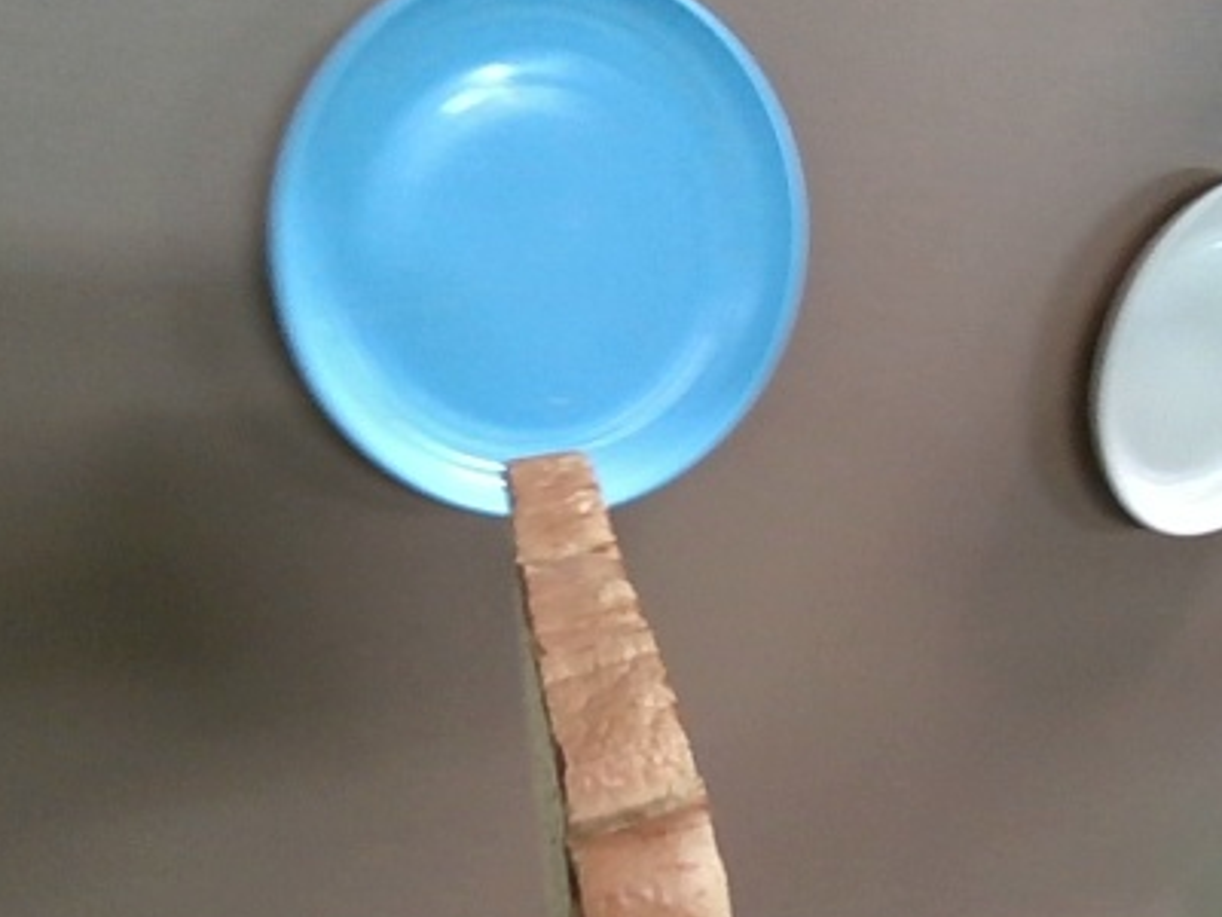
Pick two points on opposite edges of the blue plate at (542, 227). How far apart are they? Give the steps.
Real size: about 20.0 cm
Edges: (270, 232), (804, 232)
Apparent size = 804 - 270 = 534 px
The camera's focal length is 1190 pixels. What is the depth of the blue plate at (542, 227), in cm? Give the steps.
Depth = focal length * real size / apparent size = 1190 * 20.0 / 534 = 44.6 cm
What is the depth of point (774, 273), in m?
0.47
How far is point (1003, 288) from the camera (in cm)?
56.5
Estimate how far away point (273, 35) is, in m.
0.38
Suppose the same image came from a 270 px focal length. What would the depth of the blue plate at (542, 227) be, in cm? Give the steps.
Depth = focal length * real size / apparent size = 270 * 20.0 / 534 = 10.1 cm
